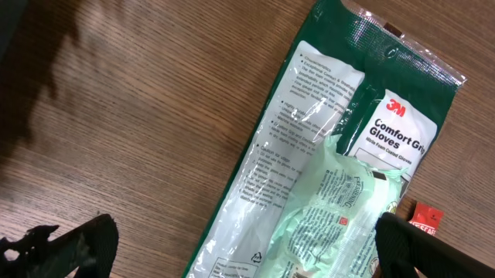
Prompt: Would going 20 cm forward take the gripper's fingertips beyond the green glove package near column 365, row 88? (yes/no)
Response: yes

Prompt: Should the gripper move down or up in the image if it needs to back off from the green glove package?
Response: down

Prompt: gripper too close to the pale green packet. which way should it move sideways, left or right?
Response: left

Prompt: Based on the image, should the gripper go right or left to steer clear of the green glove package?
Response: left

